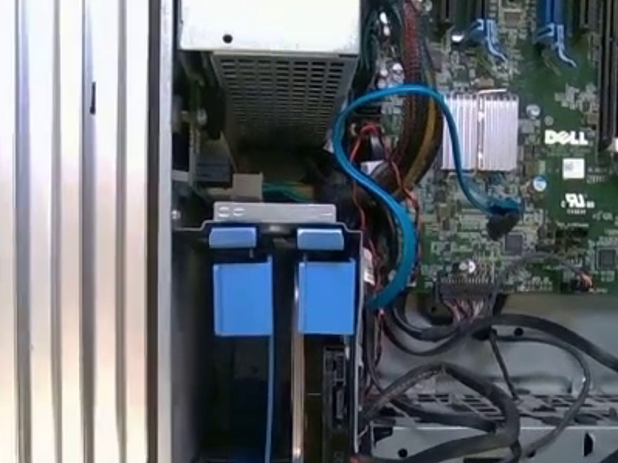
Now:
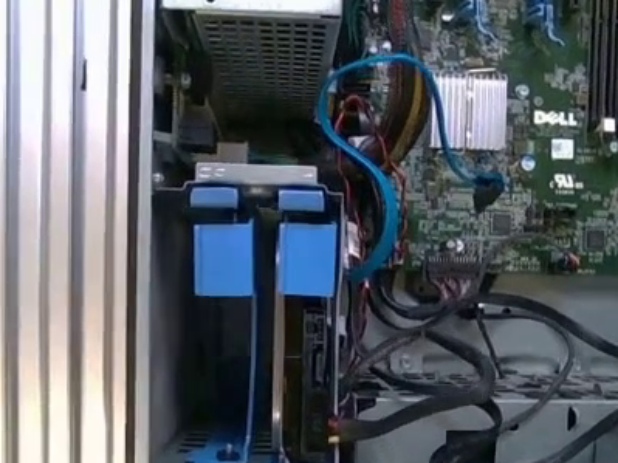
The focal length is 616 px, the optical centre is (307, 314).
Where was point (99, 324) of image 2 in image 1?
[111, 348]
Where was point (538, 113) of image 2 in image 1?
[549, 133]
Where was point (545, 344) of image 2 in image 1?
[558, 363]
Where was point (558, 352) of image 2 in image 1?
[570, 371]
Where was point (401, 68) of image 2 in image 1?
[415, 98]
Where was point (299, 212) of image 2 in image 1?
[318, 251]
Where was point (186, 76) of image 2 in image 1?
[202, 112]
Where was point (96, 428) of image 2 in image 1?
[109, 452]
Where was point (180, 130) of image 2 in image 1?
[197, 168]
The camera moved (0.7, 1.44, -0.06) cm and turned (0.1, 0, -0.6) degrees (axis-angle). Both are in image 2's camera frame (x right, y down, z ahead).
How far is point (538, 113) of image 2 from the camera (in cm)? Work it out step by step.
In image 1: (549, 133)
Lens distortion: small
Without the rotation = (549, 133) rotated by (-0.1, 0, 0.6) degrees = (551, 137)
Disparity in y = 137 - 113 = 24 px
Pixels from centre = 137 - 314 = -177 px
Depth = (focal length · move down - pixels from centre · move ahead) / disparity = (616 · 1.44 - (-177) · (-0.06)) / 24 = (887.04 - 10.62) / 24 = 876.42 / 24 = 36.5 cm
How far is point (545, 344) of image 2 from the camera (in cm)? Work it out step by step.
In image 1: (558, 363)
Lens distortion: small
Without the rotation = (558, 363) rotated by (-0.1, 0, 0.6) degrees = (558, 367)
Disparity in y = 367 - 344 = 23 px
Pixels from centre = 367 - 314 = 53 px
Depth = (focal length · move down - pixels from centre · move ahead) / disparity = (616 · 1.44 - 53 · (-0.06)) / 23 = (887.04 - (-3.18)) / 23 = 890.22 / 23 = 38.7 cm
